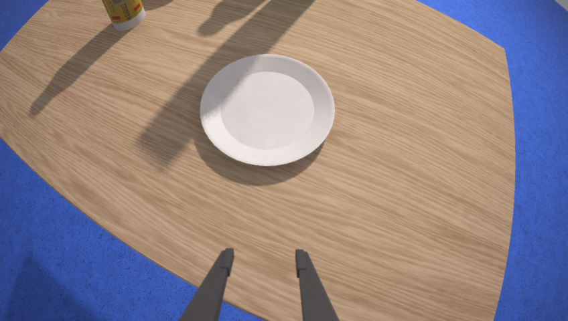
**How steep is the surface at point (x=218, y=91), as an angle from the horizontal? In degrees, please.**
25

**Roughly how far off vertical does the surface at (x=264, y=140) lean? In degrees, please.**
90

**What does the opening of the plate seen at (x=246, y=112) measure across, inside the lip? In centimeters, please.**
13.2

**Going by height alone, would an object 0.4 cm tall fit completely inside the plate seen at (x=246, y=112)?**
Yep

